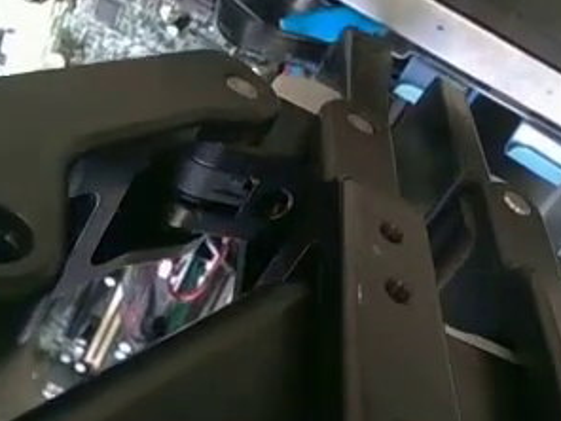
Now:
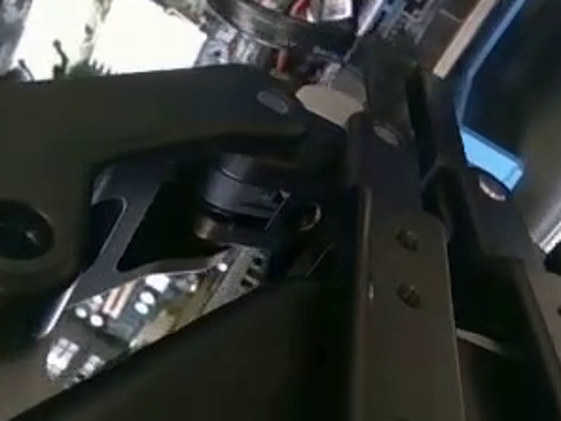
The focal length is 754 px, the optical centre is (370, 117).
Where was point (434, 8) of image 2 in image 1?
hidden
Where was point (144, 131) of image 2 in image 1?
on the gripper
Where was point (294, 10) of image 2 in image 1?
hidden
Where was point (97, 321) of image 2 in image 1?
[81, 367]
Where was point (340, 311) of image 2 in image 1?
on the gripper
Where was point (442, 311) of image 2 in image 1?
on the gripper
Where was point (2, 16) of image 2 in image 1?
out of view
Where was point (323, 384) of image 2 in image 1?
on the gripper
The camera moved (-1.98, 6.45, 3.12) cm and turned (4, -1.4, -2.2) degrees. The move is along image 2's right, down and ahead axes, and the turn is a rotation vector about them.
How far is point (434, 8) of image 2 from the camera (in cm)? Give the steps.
Match in image 1: hidden, so can't triangulate
Depth ~ 18.2 cm
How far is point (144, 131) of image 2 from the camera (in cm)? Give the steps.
Match in image 1: it moves with the camera, so can't triangulate
Depth ~ 9.1 cm
